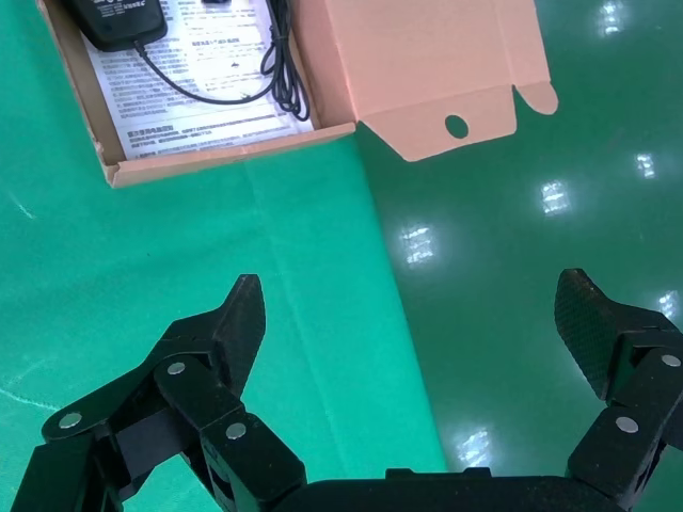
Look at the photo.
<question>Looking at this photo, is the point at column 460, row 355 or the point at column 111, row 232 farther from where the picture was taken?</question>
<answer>the point at column 460, row 355</answer>
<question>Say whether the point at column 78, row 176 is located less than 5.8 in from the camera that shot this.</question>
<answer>no</answer>
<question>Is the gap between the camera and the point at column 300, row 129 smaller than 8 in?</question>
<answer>no</answer>
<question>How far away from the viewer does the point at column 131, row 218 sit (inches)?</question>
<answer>13.5 in</answer>
